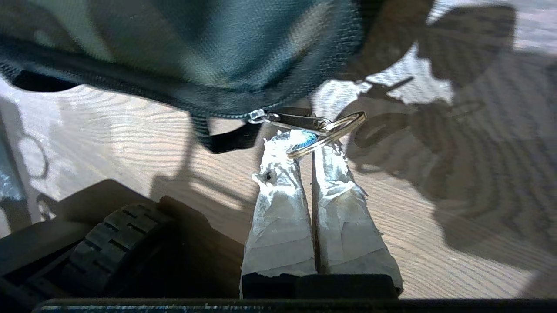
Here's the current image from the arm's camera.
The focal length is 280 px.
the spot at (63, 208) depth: 52.5 cm
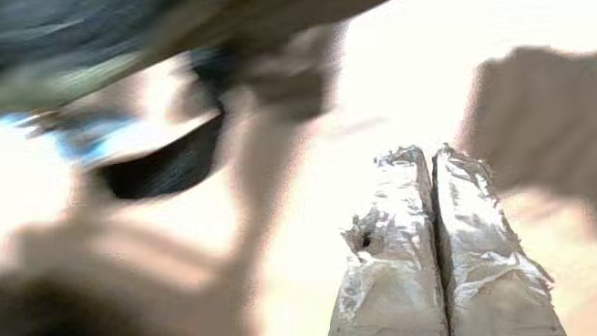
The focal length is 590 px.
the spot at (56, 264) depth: 36.1 cm
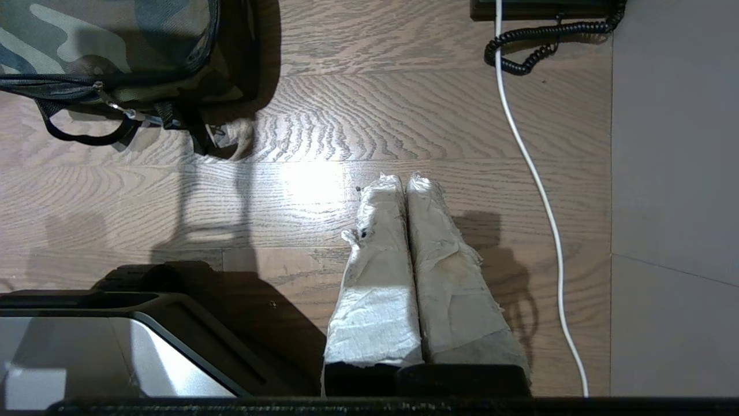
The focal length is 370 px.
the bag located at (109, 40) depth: 40.5 cm
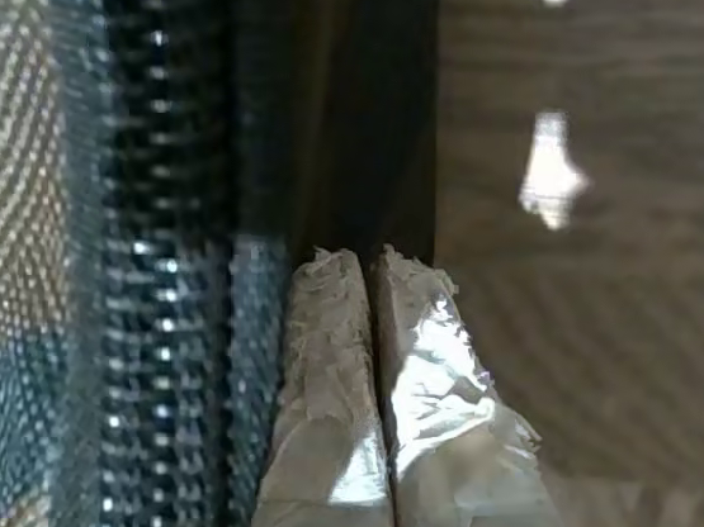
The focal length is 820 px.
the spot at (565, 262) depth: 21.0 cm
